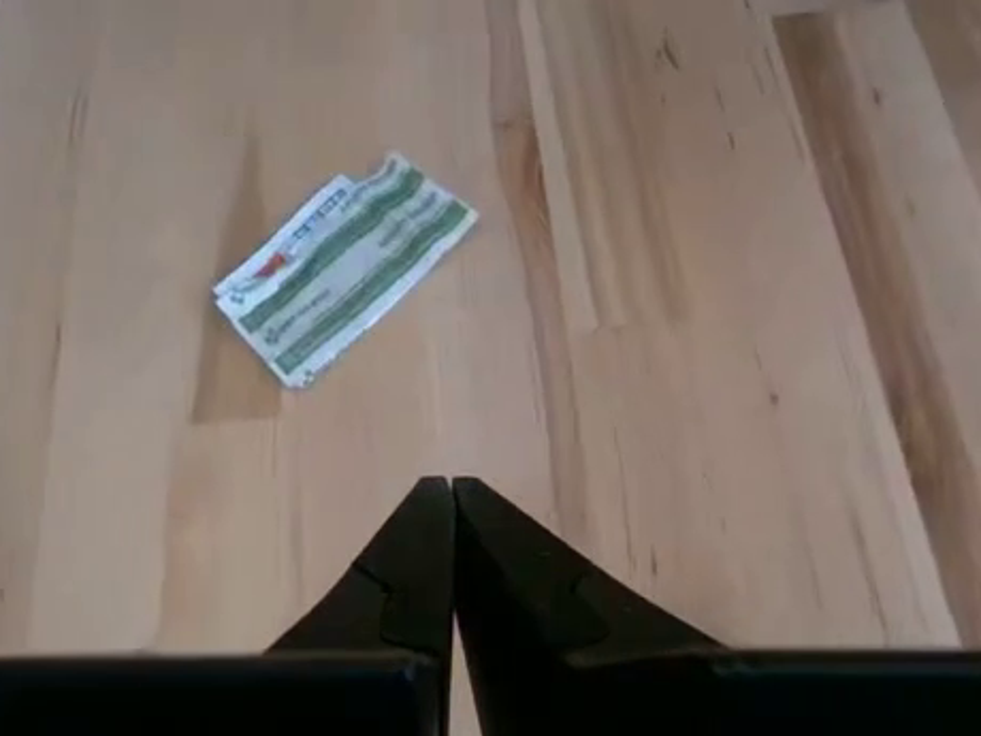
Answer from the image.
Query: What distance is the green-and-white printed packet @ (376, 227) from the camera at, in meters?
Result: around 0.240 meters
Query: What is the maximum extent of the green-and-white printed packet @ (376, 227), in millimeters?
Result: around 85 millimeters
